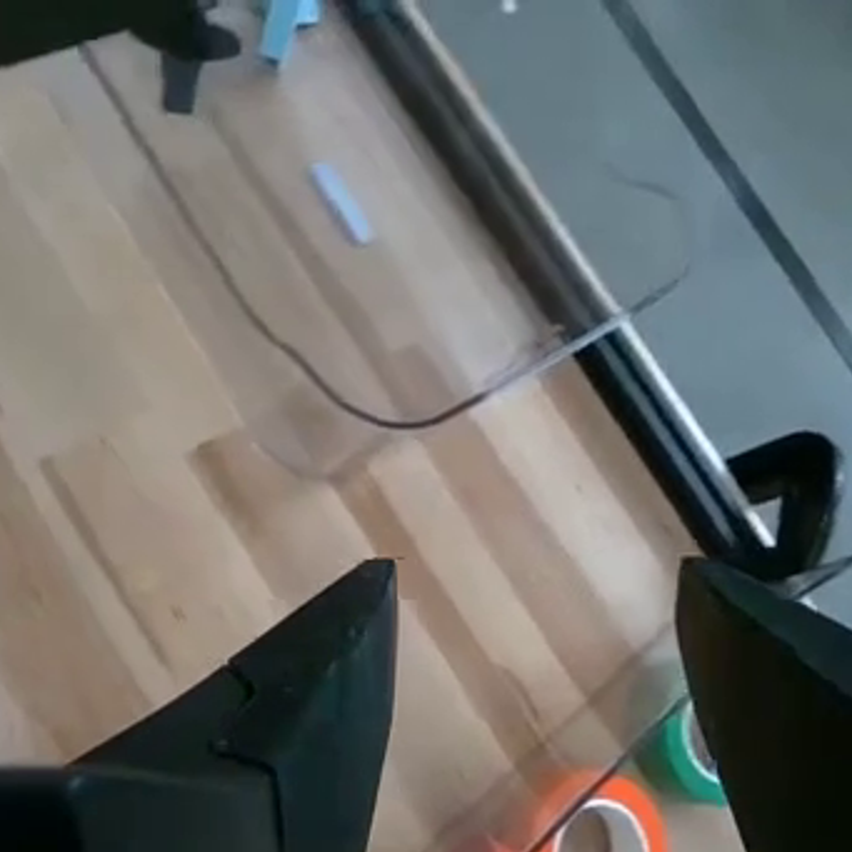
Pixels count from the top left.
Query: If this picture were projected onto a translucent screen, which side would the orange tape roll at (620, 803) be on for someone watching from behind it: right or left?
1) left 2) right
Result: 1)
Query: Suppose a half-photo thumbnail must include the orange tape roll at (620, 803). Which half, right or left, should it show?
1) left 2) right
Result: 2)
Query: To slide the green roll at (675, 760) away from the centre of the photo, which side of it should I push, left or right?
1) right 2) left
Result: 2)
